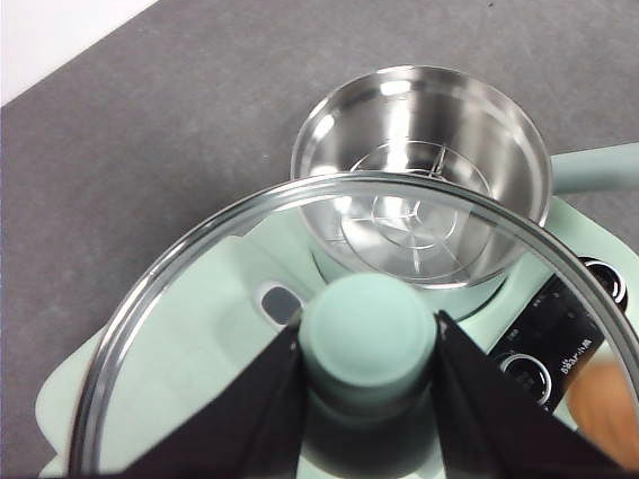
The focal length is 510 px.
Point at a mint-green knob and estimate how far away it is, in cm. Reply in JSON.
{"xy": [369, 327], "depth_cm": 10.8}
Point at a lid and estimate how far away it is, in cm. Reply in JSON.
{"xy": [251, 271], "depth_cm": 17.5}
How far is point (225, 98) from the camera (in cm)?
51.3
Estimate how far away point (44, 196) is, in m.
0.47
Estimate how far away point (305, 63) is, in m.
0.53
